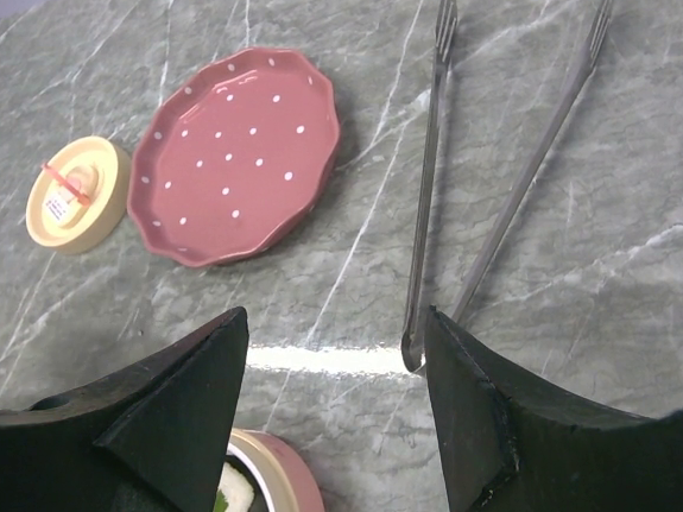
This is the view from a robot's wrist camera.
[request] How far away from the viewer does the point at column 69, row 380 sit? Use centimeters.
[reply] 38.4cm.
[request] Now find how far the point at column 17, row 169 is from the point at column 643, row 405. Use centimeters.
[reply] 61.6cm.
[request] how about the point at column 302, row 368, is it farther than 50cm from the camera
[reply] No.
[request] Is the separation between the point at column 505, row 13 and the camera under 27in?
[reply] Yes.
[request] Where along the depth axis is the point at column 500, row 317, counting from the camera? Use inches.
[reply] 10.6in.
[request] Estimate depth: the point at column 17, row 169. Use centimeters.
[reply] 52.4cm.
